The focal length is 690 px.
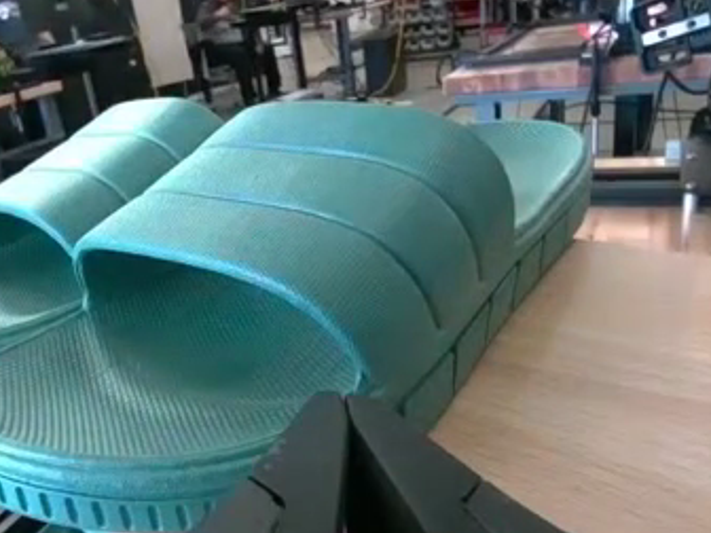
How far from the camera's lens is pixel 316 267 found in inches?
6.05

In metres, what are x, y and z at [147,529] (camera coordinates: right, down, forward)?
(-0.044, 0.055, 0.137)

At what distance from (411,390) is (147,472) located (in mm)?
65

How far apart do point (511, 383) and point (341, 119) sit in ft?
0.290

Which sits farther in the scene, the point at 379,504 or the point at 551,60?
the point at 551,60

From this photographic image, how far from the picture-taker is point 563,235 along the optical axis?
262 millimetres

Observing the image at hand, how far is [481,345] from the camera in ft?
0.664

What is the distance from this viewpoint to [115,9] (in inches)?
158.09

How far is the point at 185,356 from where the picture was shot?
0.182 m

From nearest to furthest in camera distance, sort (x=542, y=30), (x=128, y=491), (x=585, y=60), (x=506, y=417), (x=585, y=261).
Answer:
(x=128, y=491) < (x=506, y=417) < (x=585, y=261) < (x=585, y=60) < (x=542, y=30)

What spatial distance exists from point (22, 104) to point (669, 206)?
3.345 meters

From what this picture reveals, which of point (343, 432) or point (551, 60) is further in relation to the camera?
point (551, 60)

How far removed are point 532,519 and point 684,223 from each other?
2.214 ft

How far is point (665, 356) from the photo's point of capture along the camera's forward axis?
194 millimetres

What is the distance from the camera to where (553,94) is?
1730 millimetres

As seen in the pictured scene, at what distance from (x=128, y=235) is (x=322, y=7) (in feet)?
18.187

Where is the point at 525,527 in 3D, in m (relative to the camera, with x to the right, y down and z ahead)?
(0.016, 0.025, 0.065)

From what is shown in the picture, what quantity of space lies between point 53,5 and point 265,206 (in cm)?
432.8

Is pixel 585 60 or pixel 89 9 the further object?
pixel 89 9

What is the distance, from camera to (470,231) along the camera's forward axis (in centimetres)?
19.0

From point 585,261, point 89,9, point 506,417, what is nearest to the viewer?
point 506,417

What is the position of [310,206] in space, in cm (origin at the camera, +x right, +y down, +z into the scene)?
(-1.2, -1.5, 16.9)

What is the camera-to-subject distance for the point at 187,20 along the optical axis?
5.299 m
